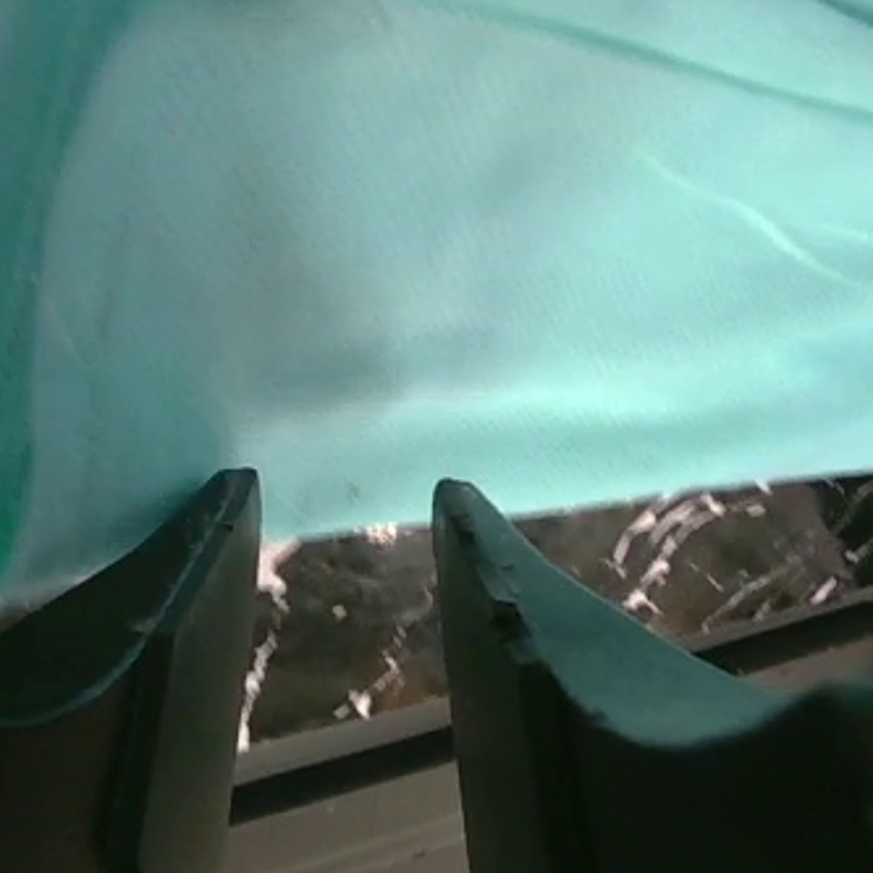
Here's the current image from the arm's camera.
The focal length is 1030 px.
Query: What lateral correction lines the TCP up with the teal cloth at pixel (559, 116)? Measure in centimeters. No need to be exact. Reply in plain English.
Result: Approximately 3 cm right.
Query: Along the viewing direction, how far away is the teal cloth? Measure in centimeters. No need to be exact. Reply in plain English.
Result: Close to 13 cm.
